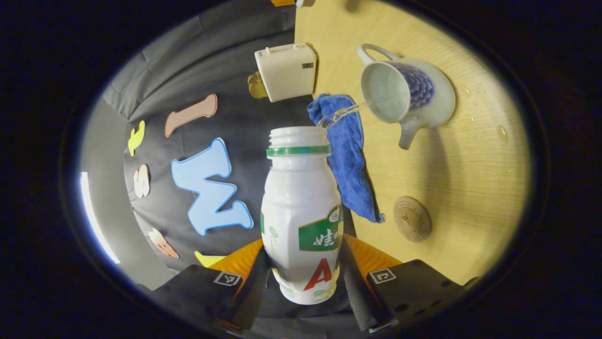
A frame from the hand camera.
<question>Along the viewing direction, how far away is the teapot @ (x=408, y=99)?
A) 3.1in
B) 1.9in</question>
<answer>A) 3.1in</answer>
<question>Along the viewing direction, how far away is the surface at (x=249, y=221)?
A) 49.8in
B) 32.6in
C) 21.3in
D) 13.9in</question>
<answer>C) 21.3in</answer>
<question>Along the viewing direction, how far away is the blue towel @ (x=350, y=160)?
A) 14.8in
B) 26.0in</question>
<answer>A) 14.8in</answer>
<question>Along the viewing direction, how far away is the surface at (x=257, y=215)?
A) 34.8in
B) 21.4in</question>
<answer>B) 21.4in</answer>
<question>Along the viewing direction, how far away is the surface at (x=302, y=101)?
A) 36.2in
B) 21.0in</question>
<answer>B) 21.0in</answer>
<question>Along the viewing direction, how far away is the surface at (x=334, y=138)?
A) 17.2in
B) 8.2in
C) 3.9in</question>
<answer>A) 17.2in</answer>
